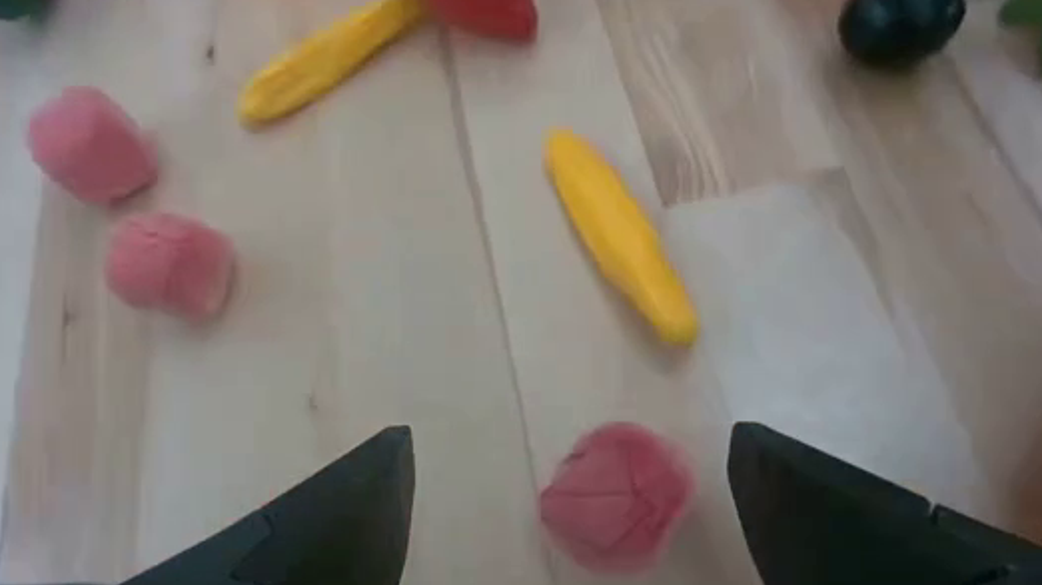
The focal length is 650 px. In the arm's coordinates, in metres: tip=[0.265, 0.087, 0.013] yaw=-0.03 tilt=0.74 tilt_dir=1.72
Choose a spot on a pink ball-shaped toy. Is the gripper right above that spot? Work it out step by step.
Pink ball-shaped toy: at (617, 494)
Spot straight below the gripper: (579, 458)
Gap right in the image ≈ 0.007 m
Gap up in the image ≈ -0.007 m
Image right, in the arm's axes = (cos(yaw), sin(yaw)) = (cos(-0.03), sin(-0.03)) = (1.000, -0.030)
Image up, in the arm's axes = (-sin(yaw), cos(yaw)) = (0.030, 1.000)
Move = gap right * image right + gap up * image up = 0.007 * (1.000, -0.030) + (-0.007) * (0.030, 1.000) = (0.007, -0.007) m
New position = tip + move = (0.265, 0.087) + (0.007, -0.007) = (0.272, 0.080) m
Length of the move = sqrt(0.007^2 + (-0.007)^2) = 0.010 m
Lined up (within 0.02 m)? 0.010 < 0.02, so yes
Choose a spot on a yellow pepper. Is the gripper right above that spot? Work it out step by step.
Yellow pepper: at (609, 220)
Spot straight below the gripper: (579, 458)
Gap right in the image ≈ 0.008 m
Gap up in the image ≈ 0.057 m
Image right, in the arm's axes = (cos(yaw), sin(yaw)) = (cos(-0.03), sin(-0.03)) = (1.000, -0.030)
Image up, in the arm's axes = (-sin(yaw), cos(yaw)) = (0.030, 1.000)
Move = gap right * image right + gap up * image up = 0.008 * (1.000, -0.030) + 0.057 * (0.030, 1.000) = (0.010, 0.057) m
New position = tip + move = (0.265, 0.087) + (0.010, 0.057) = (0.275, 0.144) m
Length of the move = sqrt(0.010^2 + 0.057^2) = 0.058 m
Lined up (within 0.02 m)? 0.058 >= 0.02, so no
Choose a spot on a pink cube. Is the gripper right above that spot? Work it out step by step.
Pink cube: at (90, 146)
Spot straight below the gripper: (579, 458)
Gap right in the image ≈ -0.130 m
Gap up in the image ≈ 0.088 m
Image right, in the arm's axes = (cos(yaw), sin(yaw)) = (cos(-0.03), sin(-0.03)) = (1.000, -0.030)
Image up, in the arm's axes = (-sin(yaw), cos(yaw)) = (0.030, 1.000)
Move = gap right * image right + gap up * image up = -0.130 * (1.000, -0.030) + 0.088 * (0.030, 1.000) = (-0.127, 0.092) m
New position = tip + move = (0.265, 0.087) + (-0.127, 0.092) = (0.138, 0.179) m
Length of the move = sqrt((-0.127)^2 + 0.092^2) = 0.157 m
Lined up (within 0.02 m)? 0.157 >= 0.02, so no
